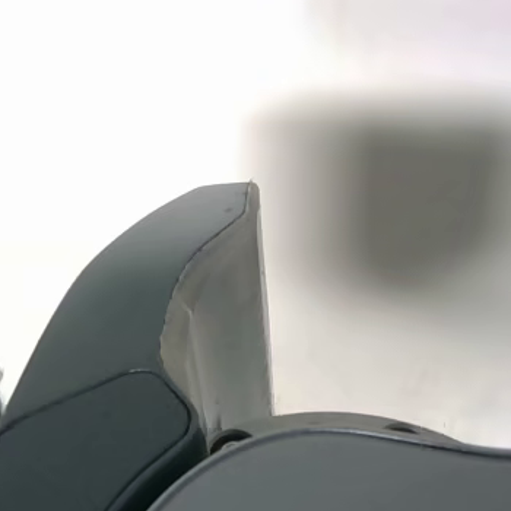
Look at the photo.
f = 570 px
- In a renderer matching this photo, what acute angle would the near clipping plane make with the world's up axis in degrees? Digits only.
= 58
